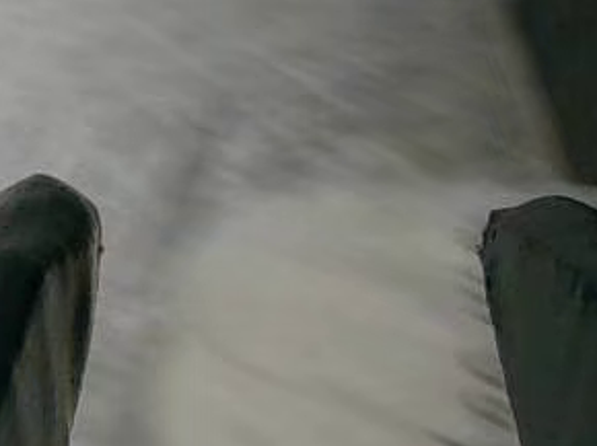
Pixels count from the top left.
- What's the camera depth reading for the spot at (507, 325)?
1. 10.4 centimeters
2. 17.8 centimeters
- 1. 10.4 centimeters
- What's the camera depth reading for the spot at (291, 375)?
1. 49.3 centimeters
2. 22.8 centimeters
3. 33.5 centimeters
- 3. 33.5 centimeters
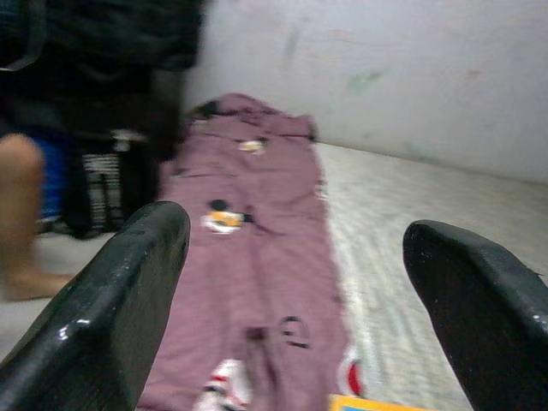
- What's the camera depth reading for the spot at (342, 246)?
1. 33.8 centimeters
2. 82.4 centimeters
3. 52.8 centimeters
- 2. 82.4 centimeters
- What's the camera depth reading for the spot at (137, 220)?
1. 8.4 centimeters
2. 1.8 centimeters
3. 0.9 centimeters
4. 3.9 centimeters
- 1. 8.4 centimeters
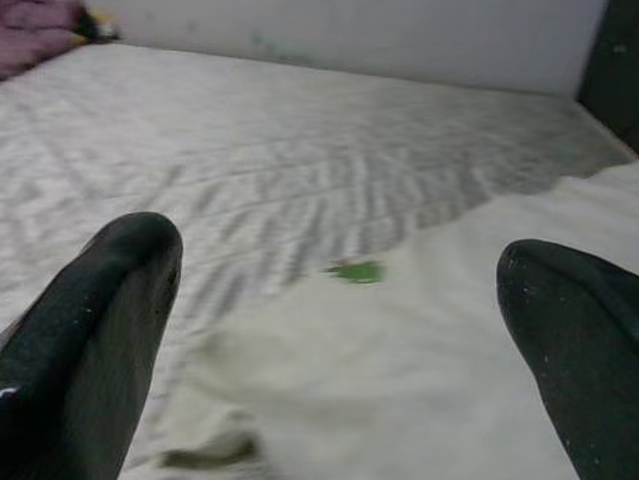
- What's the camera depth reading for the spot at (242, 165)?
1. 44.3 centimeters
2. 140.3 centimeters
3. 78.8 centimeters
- 3. 78.8 centimeters
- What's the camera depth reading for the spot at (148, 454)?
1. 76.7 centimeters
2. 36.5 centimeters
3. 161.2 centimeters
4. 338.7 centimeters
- 2. 36.5 centimeters
